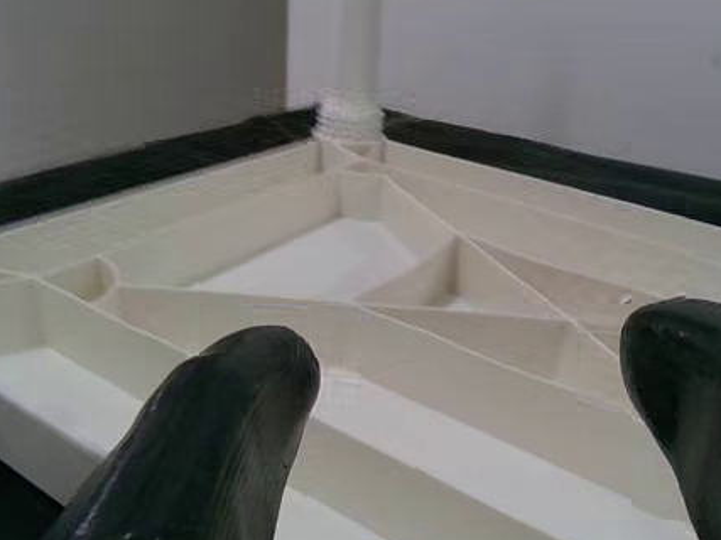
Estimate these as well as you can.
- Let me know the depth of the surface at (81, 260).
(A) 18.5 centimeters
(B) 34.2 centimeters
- (B) 34.2 centimeters
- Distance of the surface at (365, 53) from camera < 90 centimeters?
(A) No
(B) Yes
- (B) Yes
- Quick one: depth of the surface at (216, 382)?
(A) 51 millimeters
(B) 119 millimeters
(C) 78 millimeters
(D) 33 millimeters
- (C) 78 millimeters
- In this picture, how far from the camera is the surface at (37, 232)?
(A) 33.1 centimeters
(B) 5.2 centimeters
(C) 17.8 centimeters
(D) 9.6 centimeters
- (A) 33.1 centimeters
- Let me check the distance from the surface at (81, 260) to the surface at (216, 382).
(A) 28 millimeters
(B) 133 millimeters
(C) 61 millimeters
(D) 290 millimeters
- (D) 290 millimeters
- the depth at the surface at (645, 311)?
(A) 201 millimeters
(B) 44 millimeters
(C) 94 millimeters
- (C) 94 millimeters
